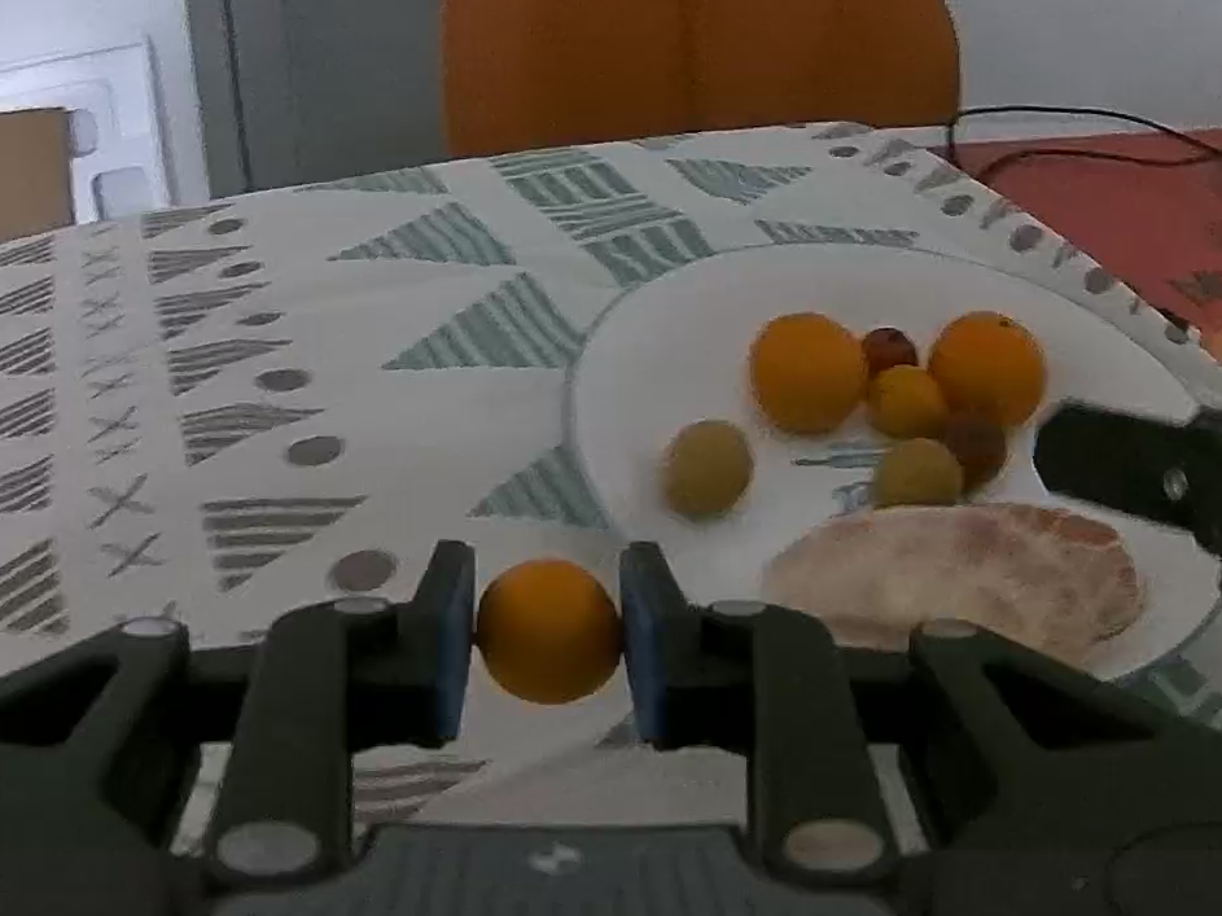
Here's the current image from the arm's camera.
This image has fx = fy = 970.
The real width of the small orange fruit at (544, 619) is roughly 2.0 cm.
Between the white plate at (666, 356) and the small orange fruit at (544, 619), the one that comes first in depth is the small orange fruit.
